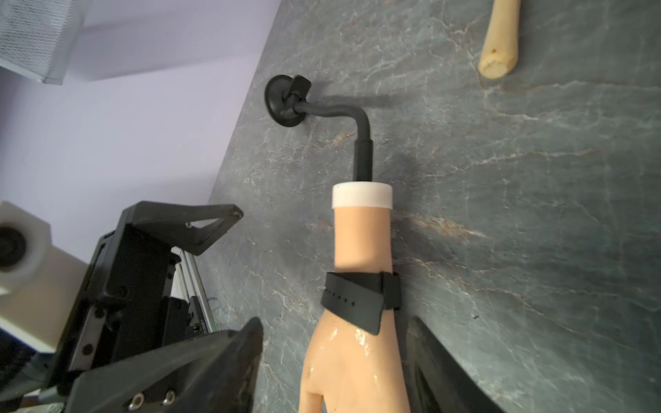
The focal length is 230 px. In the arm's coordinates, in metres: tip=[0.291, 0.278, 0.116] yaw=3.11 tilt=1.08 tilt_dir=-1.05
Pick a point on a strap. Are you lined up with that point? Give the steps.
Strap: at (359, 294)
Going straight down, the gripper lands at: (387, 326)
Gap right in the picture ≈ -0.016 m
Gap up in the picture ≈ 0.014 m
Picture right, in the arm's axes = (cos(yaw), sin(yaw)) = (cos(3.11), sin(3.11)) = (-1.000, 0.032)
Picture up, in the arm's axes = (-sin(yaw), cos(yaw)) = (-0.032, -1.000)
Move = gap right · picture right + gap up · picture up = -0.016 · (-1.000, 0.032) + 0.014 · (-0.032, -1.000) = (0.016, -0.015) m
Goal = tip + move = (0.291, 0.278) + (0.016, -0.015) = (0.307, 0.263) m
Distance to move = √(0.016² + (-0.015)²) = 0.022 m
Lined up (within 0.02 m)? 0.022 ≥ 0.02, so no
